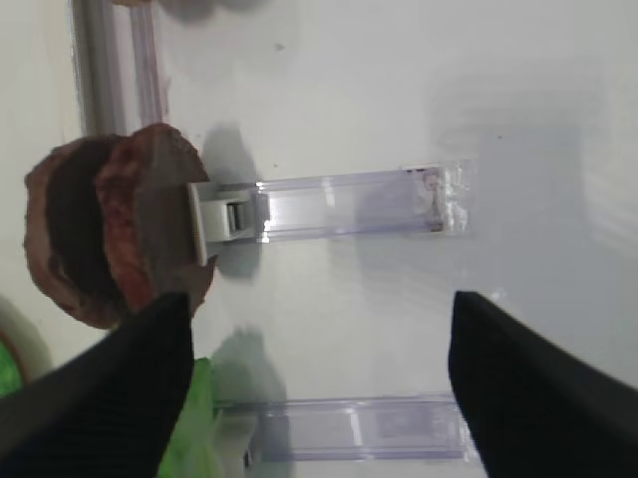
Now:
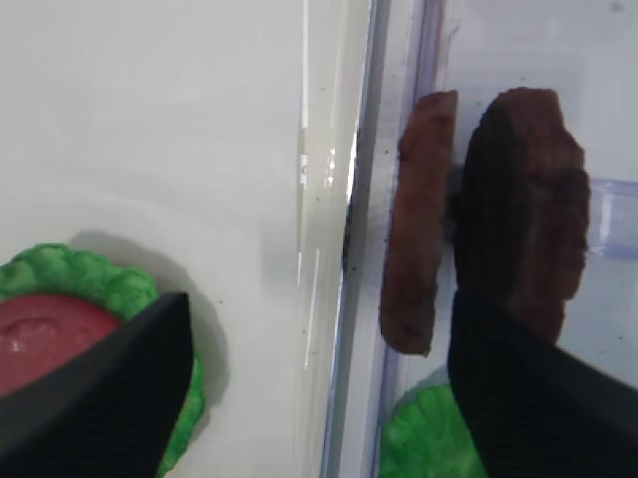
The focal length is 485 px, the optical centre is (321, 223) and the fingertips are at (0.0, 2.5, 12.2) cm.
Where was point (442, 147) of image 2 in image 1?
[46, 174]
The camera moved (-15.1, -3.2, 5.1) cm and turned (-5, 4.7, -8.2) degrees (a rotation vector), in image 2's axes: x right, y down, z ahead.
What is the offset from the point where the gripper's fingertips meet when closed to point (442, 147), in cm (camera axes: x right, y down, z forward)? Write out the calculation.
Match in image 1: (46, 174)
Lens distortion: small
With the camera's turn undone = (46, 174) rotated by (5, -4.7, 8.2) degrees = (-1, 82)
Disparity in x = -1 − 442 = -443 px
Pixels from centre = -1 − 321 = -322 px
Depth = (focal length × move right − pixels from centre × move ahead) / disparity = (485 × (-15.1) − (-322) × 5.1) / (-443) = (-7323.5 − (-1642.2)) / (-443) = -5681.3 / (-443) = 12.8 cm
Right of the camera = (x − centre x) × depth / focal length = (442 − 321) × 12.8 / 485 = 3.2 cm
Down from the camera = (y − centre y) × depth / focal length = (147 − 223) × 12.8 / 485 = -2.0 cm
Offset = (right, down, depth) − fingertips = (3.2, -2.0, 12.8) − (0.0, 2.5, 12.2) = (3.2, -4.5, 0.6) cm
Between the fingers? no
